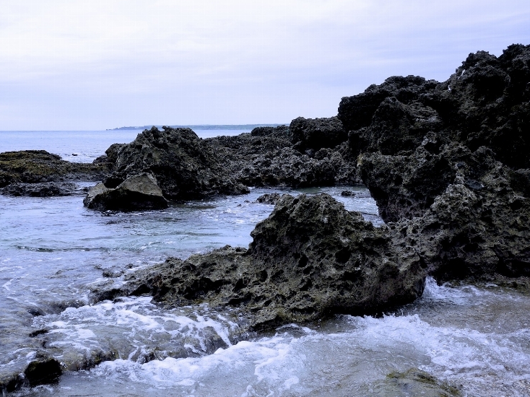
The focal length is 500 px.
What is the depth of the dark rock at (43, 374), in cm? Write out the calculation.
Opposite edges: (24, 375), (61, 368)
Actual size ≈ 35.3 cm
Apparent size = √((61 - 24)² + (375 - 368)²) = 38 px
Depth = focal length × actual size / apparent size = 500 × 35.3 / 38 = 464.5 cm
